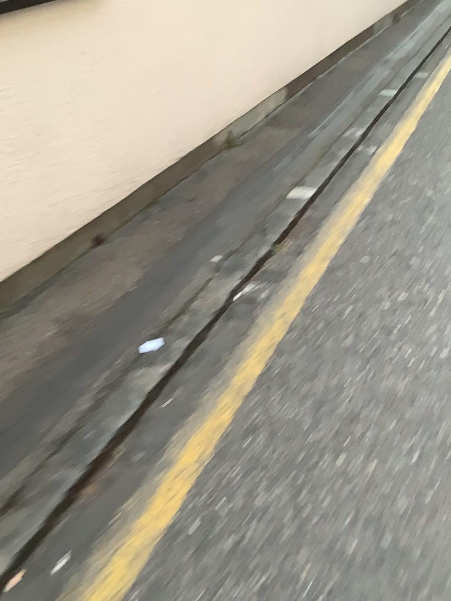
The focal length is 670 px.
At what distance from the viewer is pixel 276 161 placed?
4010 millimetres

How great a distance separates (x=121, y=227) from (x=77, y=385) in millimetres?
1240

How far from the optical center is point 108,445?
1889 millimetres

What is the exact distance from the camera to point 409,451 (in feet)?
5.81

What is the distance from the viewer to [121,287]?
267 cm

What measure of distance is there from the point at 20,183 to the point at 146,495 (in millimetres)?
1345

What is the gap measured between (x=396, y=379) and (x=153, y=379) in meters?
0.75

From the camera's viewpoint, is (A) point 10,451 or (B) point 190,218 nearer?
(A) point 10,451

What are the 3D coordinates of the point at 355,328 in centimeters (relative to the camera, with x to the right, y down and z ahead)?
(45, 10, 233)

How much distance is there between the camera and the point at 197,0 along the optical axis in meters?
3.63

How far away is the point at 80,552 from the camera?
158cm

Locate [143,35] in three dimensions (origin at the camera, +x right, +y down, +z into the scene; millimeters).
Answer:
(-387, -1256, 3171)

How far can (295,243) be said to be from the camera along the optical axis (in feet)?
9.98

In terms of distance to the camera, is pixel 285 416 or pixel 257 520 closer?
pixel 257 520

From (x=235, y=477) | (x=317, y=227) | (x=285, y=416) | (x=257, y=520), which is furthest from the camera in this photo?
(x=317, y=227)

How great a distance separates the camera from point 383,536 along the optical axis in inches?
60.5

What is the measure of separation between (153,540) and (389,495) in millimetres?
582

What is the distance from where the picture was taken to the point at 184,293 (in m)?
2.62

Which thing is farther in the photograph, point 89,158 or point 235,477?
point 89,158

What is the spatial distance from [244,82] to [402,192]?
60.3 inches

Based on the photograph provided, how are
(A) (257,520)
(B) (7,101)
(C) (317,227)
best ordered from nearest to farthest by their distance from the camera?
(A) (257,520), (B) (7,101), (C) (317,227)

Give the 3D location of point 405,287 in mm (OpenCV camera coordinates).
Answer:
(683, -49, 2556)

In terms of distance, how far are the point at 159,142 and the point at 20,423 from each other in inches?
76.3
